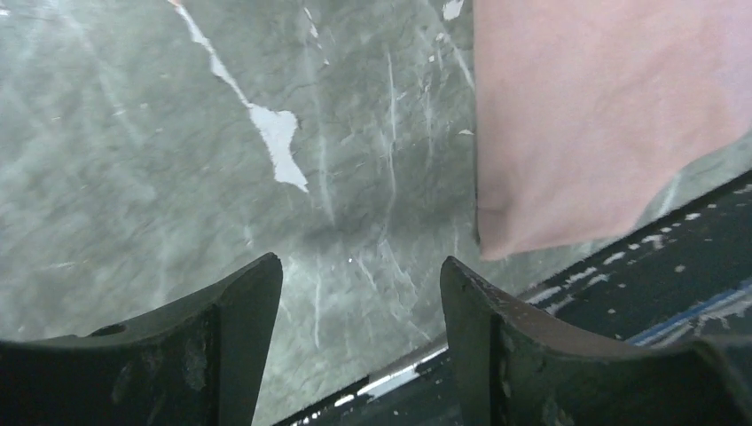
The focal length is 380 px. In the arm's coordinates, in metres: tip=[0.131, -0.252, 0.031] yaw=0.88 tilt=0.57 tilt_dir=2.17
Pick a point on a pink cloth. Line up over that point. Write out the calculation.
Pink cloth: at (614, 79)
Going straight down, the gripper lands at: (352, 237)
Offset right in the picture ≈ 0.110 m
Offset up in the picture ≈ 0.068 m
Picture right, in the arm's axes = (cos(yaw), sin(yaw)) = (cos(0.88), sin(0.88)) = (0.637, 0.771)
Picture up, in the arm's axes = (-sin(yaw), cos(yaw)) = (-0.771, 0.637)
Move = offset right · picture right + offset up · picture up = 0.110 · (0.637, 0.771) + 0.068 · (-0.771, 0.637) = (0.018, 0.128) m
Target = tip + move = (0.131, -0.252) + (0.018, 0.128) = (0.149, -0.124) m
Length of the move = √(0.018² + 0.128²) = 0.129 m
Lined up before the move (within 0.02 m)? 0.129 ≥ 0.02, so no
